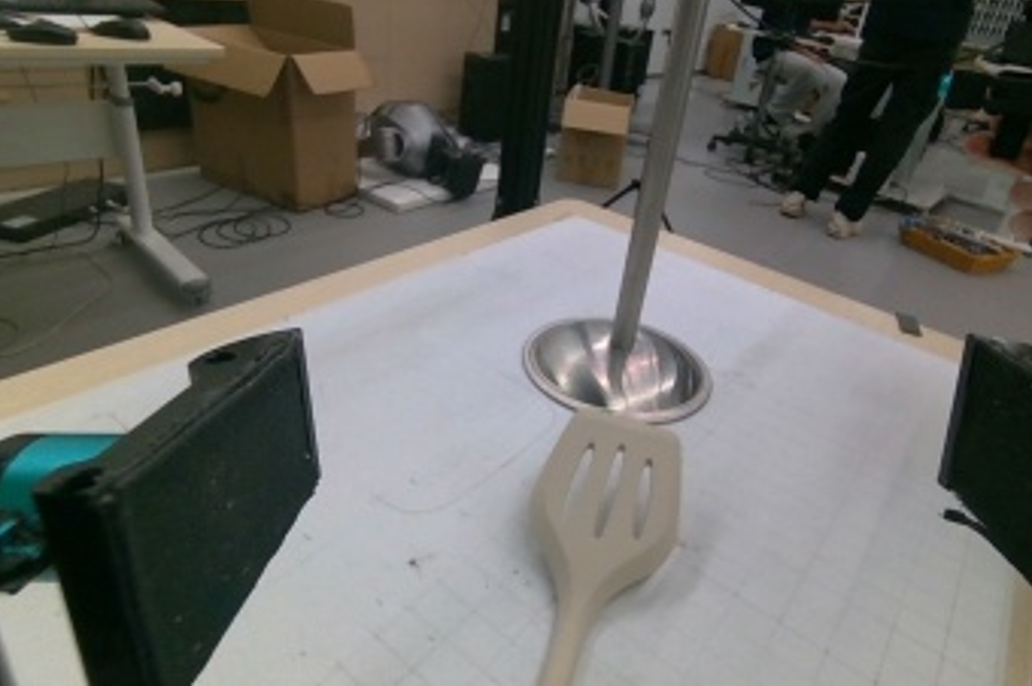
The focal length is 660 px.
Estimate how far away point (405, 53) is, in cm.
310.2
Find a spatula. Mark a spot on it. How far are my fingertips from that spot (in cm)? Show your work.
Where the fingertips would meet: pixel (617, 365), depth ≈ 11.4 cm
Spatula: pixel (608, 490), depth ≈ 37.3 cm
Ahead = object depth - fingertip depth = 37.3 - 11.4 = 25.9 cm
Right of the fingertips ≈ 1.7 cm
Down from the fingertips ≈ 8.8 cm
Straight-line distance = √(ahead² + right² + down²) = √(25.9² + 1.7² + 8.8²) = 27.4 cm
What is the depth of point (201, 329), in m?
0.487
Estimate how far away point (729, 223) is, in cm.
286.2
